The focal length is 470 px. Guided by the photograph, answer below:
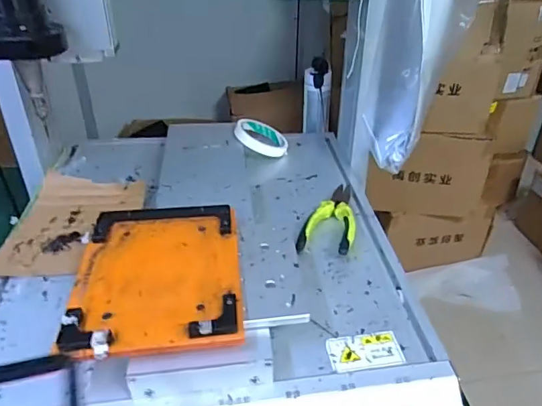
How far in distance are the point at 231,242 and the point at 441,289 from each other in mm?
1521

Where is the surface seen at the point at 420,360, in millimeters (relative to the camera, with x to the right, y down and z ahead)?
(141, 149, 434)

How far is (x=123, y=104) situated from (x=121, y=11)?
1.438ft

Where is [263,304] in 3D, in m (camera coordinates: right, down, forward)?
(-0.007, 0.096, 0.444)

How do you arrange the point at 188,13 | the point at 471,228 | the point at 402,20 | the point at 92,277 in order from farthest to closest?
1. the point at 188,13
2. the point at 471,228
3. the point at 402,20
4. the point at 92,277

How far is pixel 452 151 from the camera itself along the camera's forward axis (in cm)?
152.9

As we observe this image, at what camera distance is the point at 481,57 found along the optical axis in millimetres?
1378

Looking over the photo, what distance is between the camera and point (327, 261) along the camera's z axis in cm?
55.6

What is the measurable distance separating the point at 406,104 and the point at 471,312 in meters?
1.345

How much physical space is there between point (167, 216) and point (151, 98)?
6.087 feet

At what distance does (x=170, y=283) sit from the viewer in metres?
0.458

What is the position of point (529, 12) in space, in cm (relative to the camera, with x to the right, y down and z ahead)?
(94.8, -70.1, 165.7)

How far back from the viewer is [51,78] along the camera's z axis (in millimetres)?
2053

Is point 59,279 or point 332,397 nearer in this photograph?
point 332,397

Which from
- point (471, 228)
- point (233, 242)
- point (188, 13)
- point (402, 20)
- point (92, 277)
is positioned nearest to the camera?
point (92, 277)

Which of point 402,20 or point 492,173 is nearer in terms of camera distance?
point 402,20

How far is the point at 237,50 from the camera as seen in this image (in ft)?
7.186

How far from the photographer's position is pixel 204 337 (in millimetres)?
399

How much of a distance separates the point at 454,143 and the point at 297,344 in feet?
4.112

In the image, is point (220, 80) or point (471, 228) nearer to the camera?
point (471, 228)

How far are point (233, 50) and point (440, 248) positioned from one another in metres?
1.278

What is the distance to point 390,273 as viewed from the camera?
541 mm

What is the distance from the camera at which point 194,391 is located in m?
0.410
